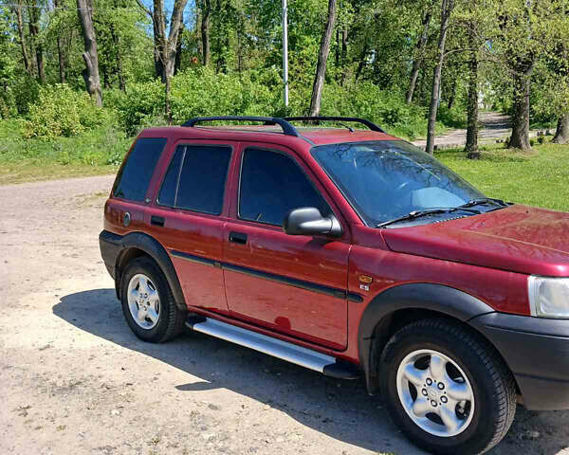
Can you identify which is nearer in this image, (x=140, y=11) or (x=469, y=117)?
(x=469, y=117)

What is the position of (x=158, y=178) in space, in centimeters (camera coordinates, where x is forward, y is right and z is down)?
(499, -107, -42)

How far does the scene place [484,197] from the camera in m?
4.41

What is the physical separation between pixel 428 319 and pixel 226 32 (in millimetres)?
51443

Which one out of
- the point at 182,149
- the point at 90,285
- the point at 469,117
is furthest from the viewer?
the point at 469,117

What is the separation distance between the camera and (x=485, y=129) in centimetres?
4678

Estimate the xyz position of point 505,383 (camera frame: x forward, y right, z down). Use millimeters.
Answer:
(3070, 1162, 819)

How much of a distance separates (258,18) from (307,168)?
153ft

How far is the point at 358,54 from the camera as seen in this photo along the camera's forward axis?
157ft

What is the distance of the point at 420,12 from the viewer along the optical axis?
957 inches

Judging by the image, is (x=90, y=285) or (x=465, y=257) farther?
(x=90, y=285)

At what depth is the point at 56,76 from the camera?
189 feet

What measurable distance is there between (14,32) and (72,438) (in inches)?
1747

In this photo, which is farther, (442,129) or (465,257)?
(442,129)

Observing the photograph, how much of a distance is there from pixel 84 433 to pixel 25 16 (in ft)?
166

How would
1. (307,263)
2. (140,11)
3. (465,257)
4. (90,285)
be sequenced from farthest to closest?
1. (140,11)
2. (90,285)
3. (307,263)
4. (465,257)

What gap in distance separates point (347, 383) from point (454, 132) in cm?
4139

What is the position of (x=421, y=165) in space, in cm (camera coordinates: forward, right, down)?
(436, 102, -46)

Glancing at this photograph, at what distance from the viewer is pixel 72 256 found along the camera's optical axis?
844 cm

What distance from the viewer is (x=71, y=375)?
455 centimetres

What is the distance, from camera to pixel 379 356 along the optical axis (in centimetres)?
359

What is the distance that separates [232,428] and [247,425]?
0.11 metres

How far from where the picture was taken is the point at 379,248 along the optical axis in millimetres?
3480
